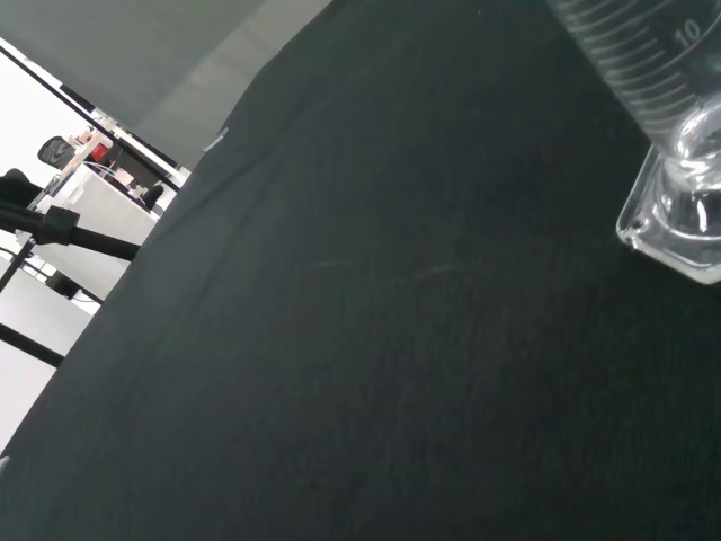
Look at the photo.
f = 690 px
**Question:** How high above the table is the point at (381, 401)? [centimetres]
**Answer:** around 0.0 cm

